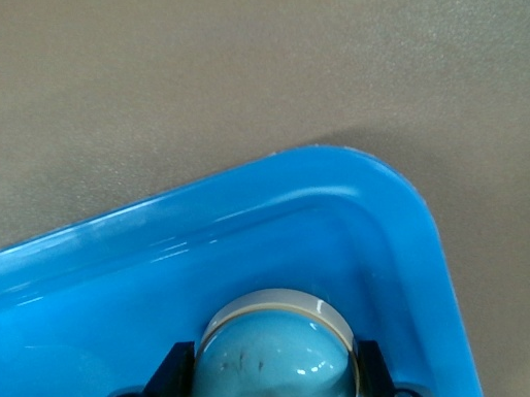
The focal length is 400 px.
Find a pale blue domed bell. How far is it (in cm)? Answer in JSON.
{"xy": [276, 375], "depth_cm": 12.4}
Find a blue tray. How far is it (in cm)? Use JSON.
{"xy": [79, 307], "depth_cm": 15.8}
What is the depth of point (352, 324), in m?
0.154
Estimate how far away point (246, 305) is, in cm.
14.3
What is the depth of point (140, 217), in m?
0.118
